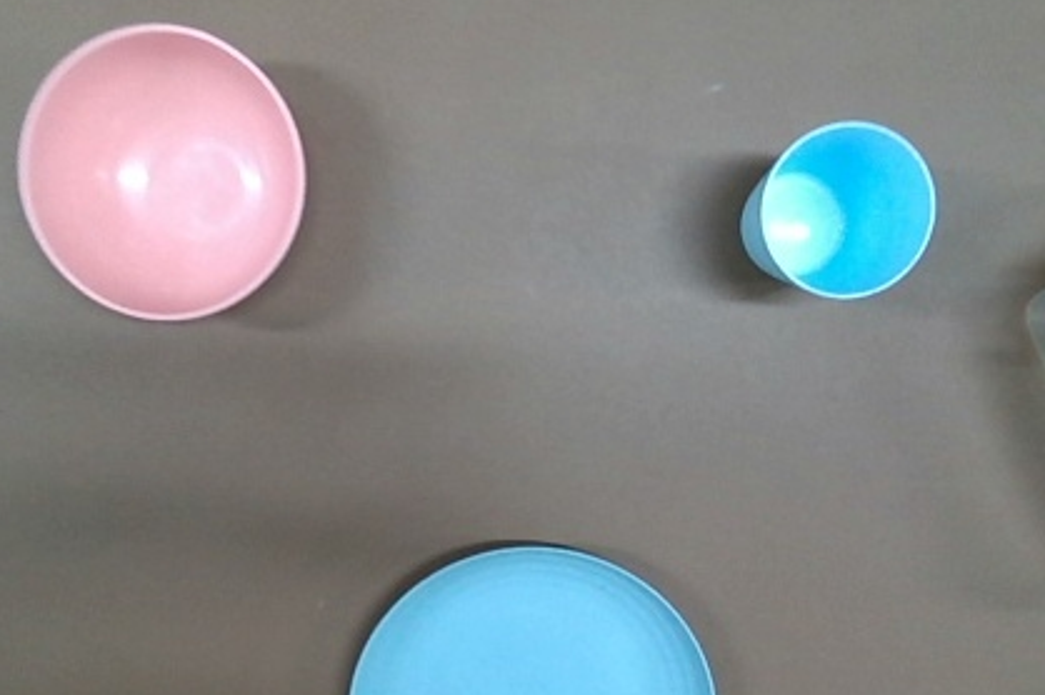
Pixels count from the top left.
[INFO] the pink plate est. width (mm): 132
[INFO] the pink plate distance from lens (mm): 484
